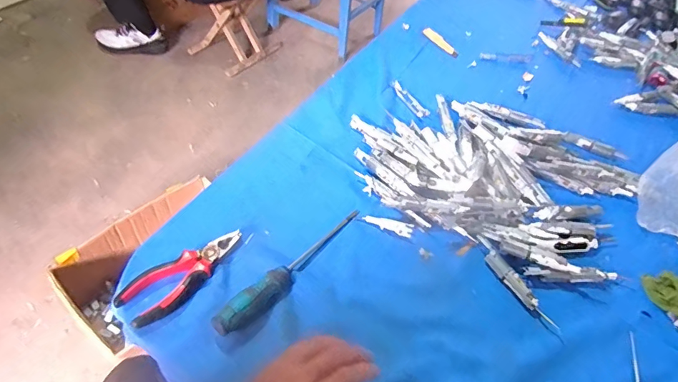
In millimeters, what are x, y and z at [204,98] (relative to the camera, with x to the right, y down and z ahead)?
(-527, -364, 1724)

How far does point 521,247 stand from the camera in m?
0.58

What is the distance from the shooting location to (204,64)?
6.009ft

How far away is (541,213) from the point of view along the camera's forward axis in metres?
0.62

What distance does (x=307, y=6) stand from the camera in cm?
221.4

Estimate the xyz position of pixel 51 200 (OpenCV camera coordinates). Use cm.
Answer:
(-89.1, 3.0, 136.0)

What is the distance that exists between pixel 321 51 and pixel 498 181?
1477 mm

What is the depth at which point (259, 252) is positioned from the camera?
0.58 m

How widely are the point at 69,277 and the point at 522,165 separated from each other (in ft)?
3.39

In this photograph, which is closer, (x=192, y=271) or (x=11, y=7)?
(x=192, y=271)

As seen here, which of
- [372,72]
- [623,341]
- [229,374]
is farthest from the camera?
[372,72]

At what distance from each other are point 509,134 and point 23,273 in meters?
1.24

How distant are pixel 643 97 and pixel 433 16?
0.46 m

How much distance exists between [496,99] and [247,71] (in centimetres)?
126.5

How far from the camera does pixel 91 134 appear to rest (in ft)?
5.03

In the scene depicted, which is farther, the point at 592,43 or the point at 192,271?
the point at 592,43

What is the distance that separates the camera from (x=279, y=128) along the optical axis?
0.72 meters

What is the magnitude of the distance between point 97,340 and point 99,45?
130.2cm

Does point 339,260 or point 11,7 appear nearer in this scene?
point 339,260

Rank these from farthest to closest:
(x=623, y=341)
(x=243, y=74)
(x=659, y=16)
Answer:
(x=243, y=74) > (x=659, y=16) > (x=623, y=341)

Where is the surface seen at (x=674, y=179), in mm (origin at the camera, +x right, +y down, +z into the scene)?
(530, -18, 694)

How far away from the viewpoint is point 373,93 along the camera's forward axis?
0.81 metres

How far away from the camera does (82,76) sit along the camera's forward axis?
1735mm
